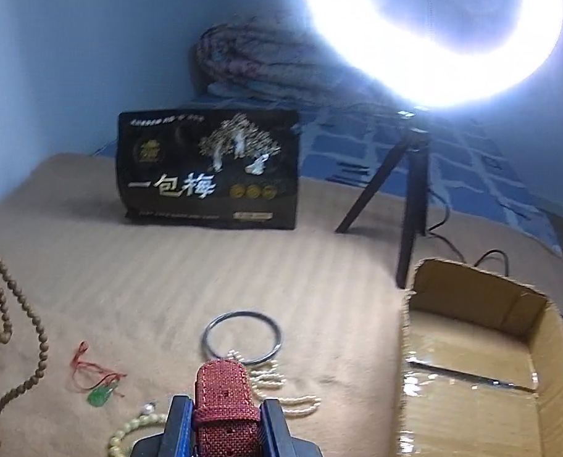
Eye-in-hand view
distance from camera to the spot at <300, 400> ... 28.3 centimeters.
distance from camera to the spot at <168, 440> ... 8.1 centimeters.
real distance the spot at <238, 456> to the spot at <280, 31> ... 117.9 centimeters.
direct distance the spot at <49, 270>–the spot at <486, 170> ... 95.8 centimeters.
